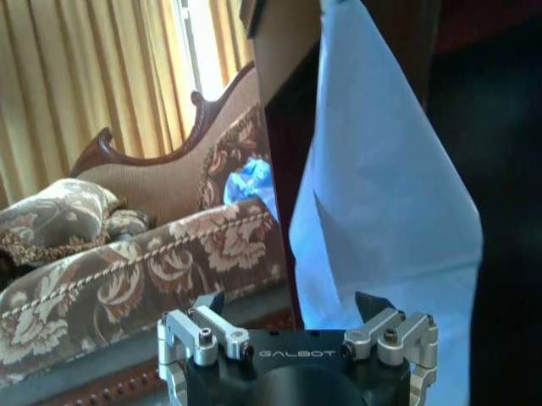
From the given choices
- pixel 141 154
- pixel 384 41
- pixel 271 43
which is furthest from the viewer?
pixel 141 154

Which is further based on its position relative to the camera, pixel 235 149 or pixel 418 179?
pixel 235 149

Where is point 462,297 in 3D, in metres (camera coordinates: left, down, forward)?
(-0.197, 0.070, 0.285)

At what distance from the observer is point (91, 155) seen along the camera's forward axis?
1.676 meters

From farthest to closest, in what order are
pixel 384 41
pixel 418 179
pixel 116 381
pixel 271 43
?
pixel 116 381 > pixel 271 43 > pixel 418 179 > pixel 384 41

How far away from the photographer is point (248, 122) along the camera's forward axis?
157.9 cm

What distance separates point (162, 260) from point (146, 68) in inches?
71.63

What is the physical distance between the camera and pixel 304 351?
0.131 meters

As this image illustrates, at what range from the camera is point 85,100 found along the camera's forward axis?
2.153 meters

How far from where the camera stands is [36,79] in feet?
6.817

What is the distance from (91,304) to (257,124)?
3.458 feet

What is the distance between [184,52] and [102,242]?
1.573 meters

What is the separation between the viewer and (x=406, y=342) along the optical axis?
0.444 ft

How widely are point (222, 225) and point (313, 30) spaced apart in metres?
0.671

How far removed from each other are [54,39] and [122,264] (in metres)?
2.036

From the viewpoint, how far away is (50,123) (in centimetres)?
212.3

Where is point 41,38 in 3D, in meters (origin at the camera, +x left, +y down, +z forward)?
(1.751, -0.955, 2.056)

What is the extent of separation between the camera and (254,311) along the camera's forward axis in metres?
0.992

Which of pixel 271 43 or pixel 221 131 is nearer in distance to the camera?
pixel 271 43

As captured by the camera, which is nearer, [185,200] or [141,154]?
[185,200]

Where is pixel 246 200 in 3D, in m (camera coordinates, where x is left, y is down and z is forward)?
(0.096, -0.020, 0.984)

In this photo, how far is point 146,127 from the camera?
7.427 ft

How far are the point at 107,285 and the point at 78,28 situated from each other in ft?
6.614
